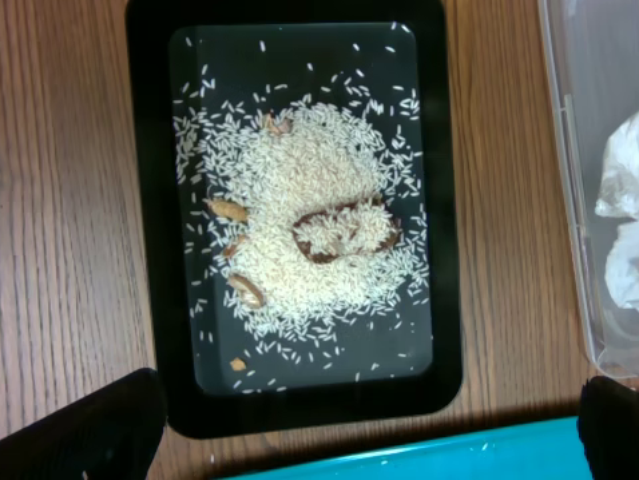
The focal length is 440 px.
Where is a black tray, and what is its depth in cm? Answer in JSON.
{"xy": [210, 412], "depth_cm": 29.4}
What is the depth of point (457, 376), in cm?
31.7
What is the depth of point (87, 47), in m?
0.278
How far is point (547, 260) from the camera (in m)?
0.323
